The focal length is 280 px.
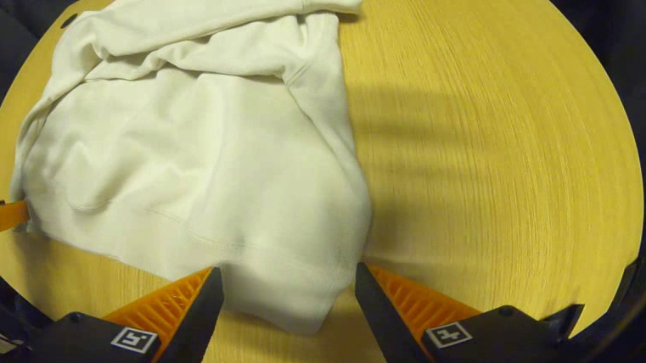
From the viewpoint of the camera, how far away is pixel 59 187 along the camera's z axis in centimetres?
18.9

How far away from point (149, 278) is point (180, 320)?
12.8 centimetres

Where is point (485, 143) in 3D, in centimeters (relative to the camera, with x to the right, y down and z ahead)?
(13.3, -3.0, 19.0)

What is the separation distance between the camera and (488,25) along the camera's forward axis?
0.741ft

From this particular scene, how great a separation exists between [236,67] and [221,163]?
0.087 m

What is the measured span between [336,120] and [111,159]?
200 mm

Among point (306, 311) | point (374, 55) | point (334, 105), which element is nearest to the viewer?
point (306, 311)

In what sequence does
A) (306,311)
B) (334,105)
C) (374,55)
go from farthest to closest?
(374,55), (334,105), (306,311)

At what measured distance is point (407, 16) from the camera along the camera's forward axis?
233 mm

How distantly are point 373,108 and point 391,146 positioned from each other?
0.038m

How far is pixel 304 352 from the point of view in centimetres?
15.9

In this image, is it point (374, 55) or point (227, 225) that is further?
point (374, 55)

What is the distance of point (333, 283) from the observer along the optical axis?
0.547 feet

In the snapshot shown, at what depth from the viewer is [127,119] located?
0.673 feet

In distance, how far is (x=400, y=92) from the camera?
207 mm

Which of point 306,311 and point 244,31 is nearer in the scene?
point 306,311

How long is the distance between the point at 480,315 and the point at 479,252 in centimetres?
10.2

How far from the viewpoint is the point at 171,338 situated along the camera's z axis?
0.072 m

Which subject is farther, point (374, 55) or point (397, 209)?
point (374, 55)

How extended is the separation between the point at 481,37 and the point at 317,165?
0.245 meters

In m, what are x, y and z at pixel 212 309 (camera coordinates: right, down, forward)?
(-0.054, 0.077, 0.119)

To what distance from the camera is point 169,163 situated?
191 millimetres

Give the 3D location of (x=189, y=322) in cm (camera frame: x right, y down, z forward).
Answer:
(-5.1, 6.8, 8.8)
